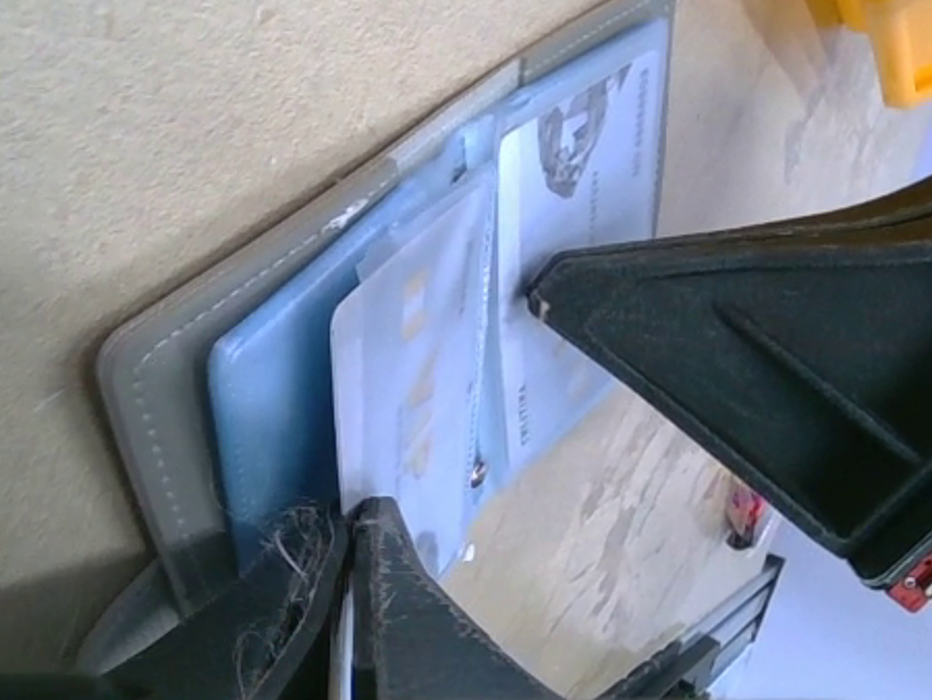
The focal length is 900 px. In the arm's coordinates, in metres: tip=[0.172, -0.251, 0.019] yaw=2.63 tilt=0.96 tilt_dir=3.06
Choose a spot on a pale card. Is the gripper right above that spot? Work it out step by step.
Pale card: at (418, 360)
Spot straight below the gripper: (288, 488)
Error right in the image ≈ 0.020 m
Error up in the image ≈ 0.021 m
Image right, in the arm's axes = (cos(yaw), sin(yaw)) = (cos(2.63), sin(2.63)) = (-0.872, 0.490)
Image up, in the arm's axes = (-sin(yaw), cos(yaw)) = (-0.490, -0.872)
Move = error right × image right + error up × image up = 0.020 × (-0.872, 0.490) + 0.021 × (-0.490, -0.872) = (-0.028, -0.009) m
Goal = tip + move = (0.172, -0.251) + (-0.028, -0.009) = (0.144, -0.260) m
Distance to move = √((-0.028)² + (-0.009)²) = 0.029 m
Lined up (within 0.02 m)? 0.029 ≥ 0.02, so no
